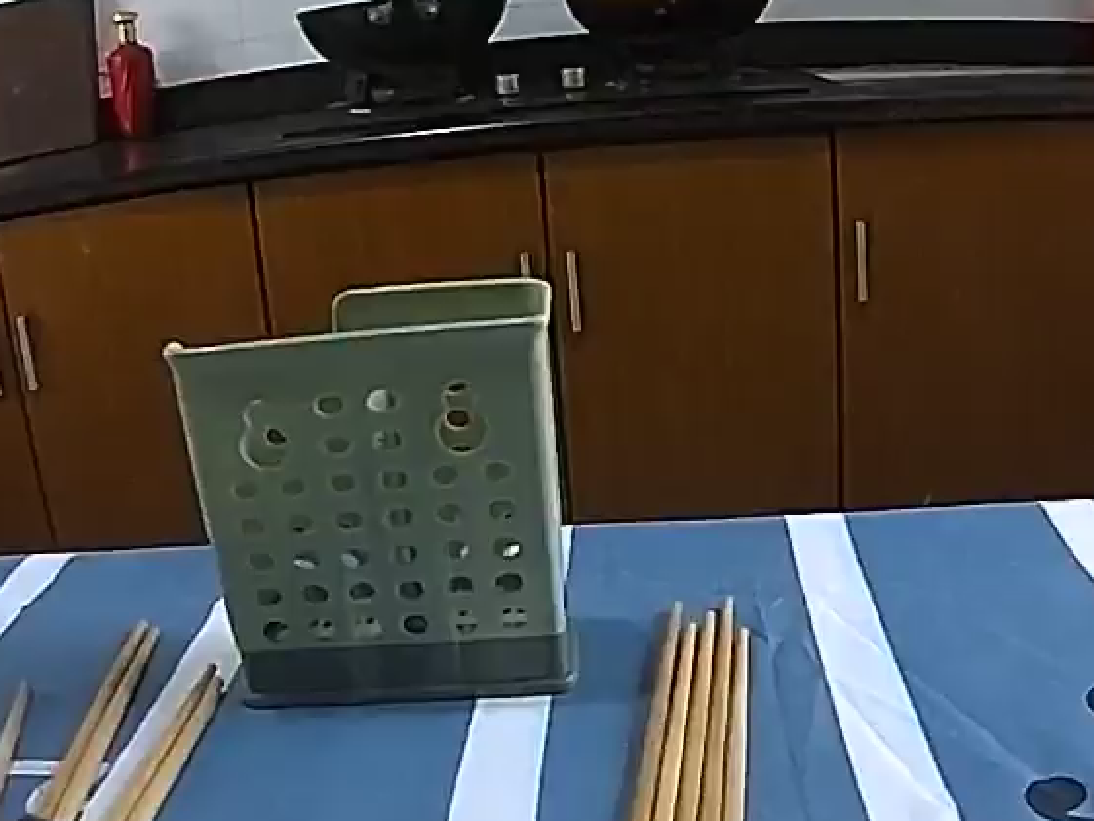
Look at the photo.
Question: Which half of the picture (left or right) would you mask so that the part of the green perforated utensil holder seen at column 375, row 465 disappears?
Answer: left

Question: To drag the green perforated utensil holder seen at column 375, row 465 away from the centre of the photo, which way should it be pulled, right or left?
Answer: left

